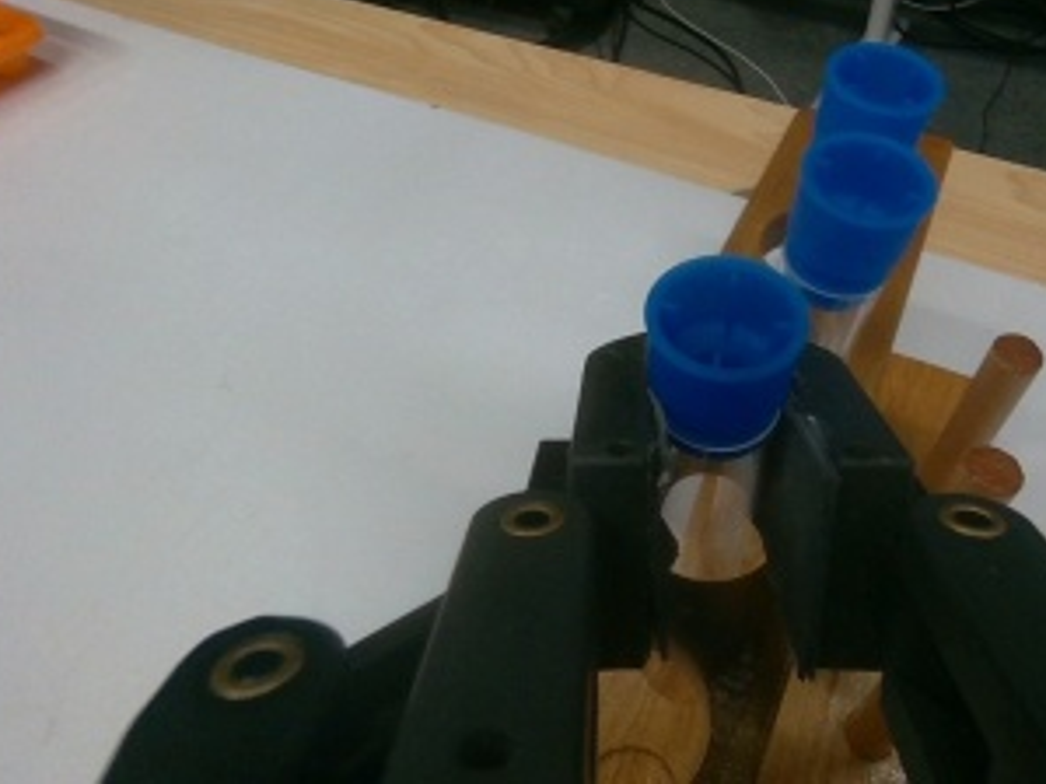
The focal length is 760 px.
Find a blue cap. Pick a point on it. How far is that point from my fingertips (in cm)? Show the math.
Where the fingertips would meet: at (691, 407), depth ≈ 11.2 cm
Blue cap: at (722, 309), depth ≈ 8.6 cm
Ahead = object depth - fingertip depth = 8.6 - 11.2 = -2.6 cm
Right of the fingertips ≈ 0.1 cm
Down from the fingertips ≈ -1.3 cm
Distance = √(ahead² + right² + down²) = √((-2.6)² + 0.1² + (-1.3)²) = 2.9 cm
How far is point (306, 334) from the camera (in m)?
0.246
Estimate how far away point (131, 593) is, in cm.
19.1
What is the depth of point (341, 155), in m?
0.309
